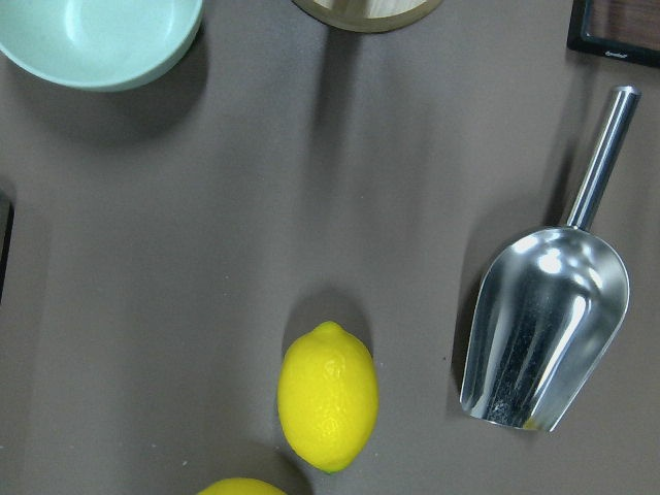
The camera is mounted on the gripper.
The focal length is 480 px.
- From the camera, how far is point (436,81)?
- 0.35 m
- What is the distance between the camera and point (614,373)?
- 0.35 m
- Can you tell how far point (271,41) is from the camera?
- 0.34 m
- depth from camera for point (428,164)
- 0.35 m
